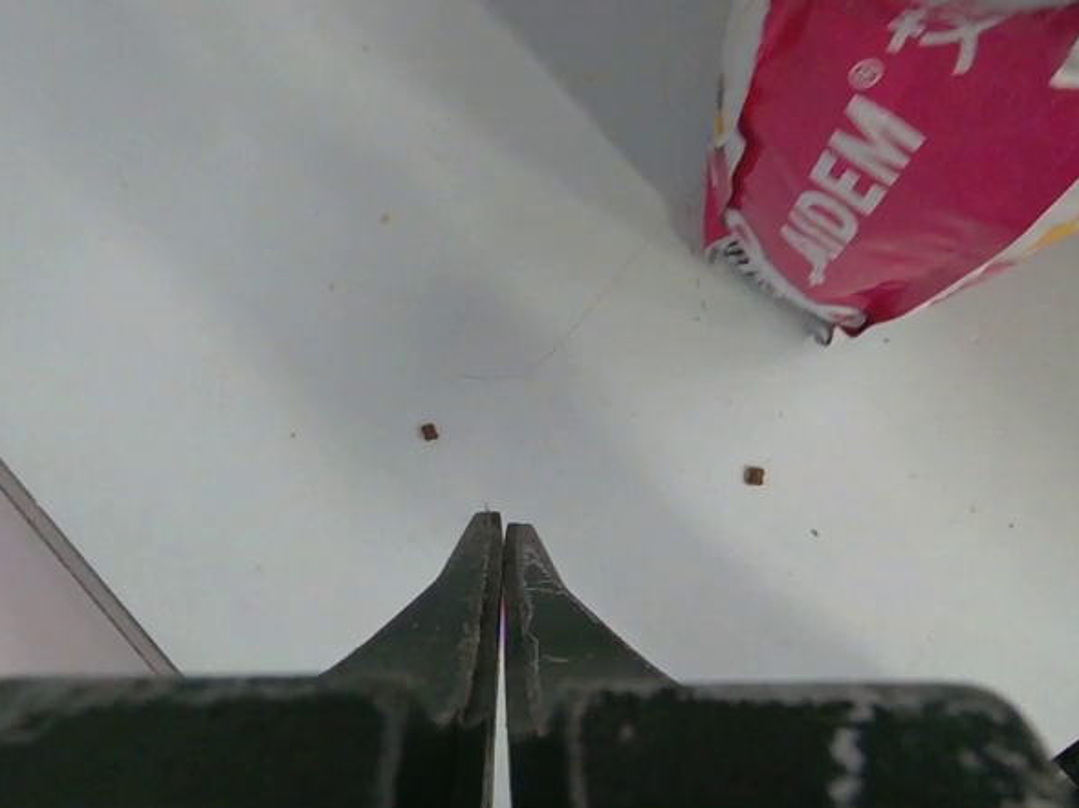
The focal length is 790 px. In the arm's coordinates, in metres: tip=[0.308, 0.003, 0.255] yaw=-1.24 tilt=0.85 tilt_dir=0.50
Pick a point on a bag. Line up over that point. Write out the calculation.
Bag: at (944, 129)
Where the gripper would land: (605, 451)
Error right in the image ≈ 0.095 m
Error up in the image ≈ 0.088 m
Image right, in the arm's axes = (cos(yaw), sin(yaw)) = (cos(-1.24), sin(-1.24)) = (0.325, -0.946)
Image up, in the arm's axes = (-sin(yaw), cos(yaw)) = (0.946, 0.325)
Move = error right · image right + error up · image up = 0.095 · (0.325, -0.946) + 0.088 · (0.946, 0.325) = (0.114, -0.061) m
Target = tip + move = (0.308, 0.003) + (0.114, -0.061) = (0.422, -0.058) m
Length of the move = √(0.114² + (-0.061)²) = 0.129 m
Lined up already (within 0.02 m)? 0.129 ≥ 0.02, so no
